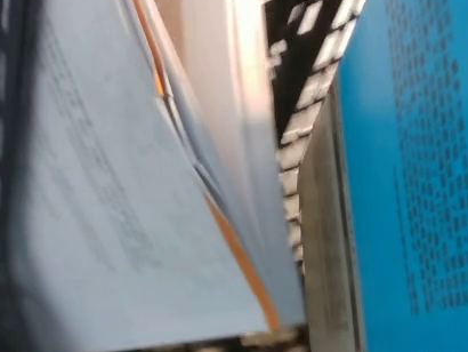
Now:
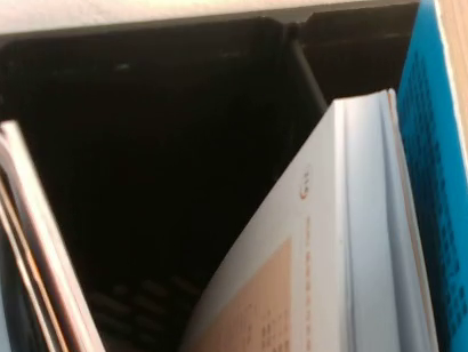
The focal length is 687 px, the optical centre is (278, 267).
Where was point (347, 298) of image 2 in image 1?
out of view
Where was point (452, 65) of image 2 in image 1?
out of view
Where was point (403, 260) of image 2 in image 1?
out of view
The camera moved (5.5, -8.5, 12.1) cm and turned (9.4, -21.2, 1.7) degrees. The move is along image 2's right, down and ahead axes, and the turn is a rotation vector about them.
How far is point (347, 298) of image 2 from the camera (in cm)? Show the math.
In image 1: out of view, so can't triangulate
Depth ~ 14.4 cm
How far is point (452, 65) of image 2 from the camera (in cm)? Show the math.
In image 1: out of view, so can't triangulate
Depth ~ 13.4 cm
